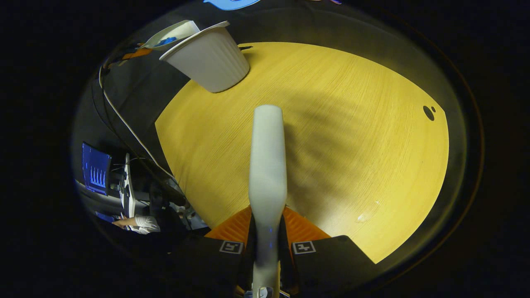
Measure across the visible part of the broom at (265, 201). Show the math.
Actual size ≈ 3.0 cm
Edges: (249, 201), (285, 201)
Apparent size = 285 − 249 = 36 px
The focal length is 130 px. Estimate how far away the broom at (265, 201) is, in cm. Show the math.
Depth = focal length × actual size / apparent size = 130 × 3.0 / 36 = 10.8 cm
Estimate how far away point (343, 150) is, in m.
0.195
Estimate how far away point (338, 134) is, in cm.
20.4
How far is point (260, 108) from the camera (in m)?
0.142
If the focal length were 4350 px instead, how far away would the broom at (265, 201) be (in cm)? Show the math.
Depth = focal length × actual size / apparent size = 4350 × 3.0 / 36 = 362.5 cm
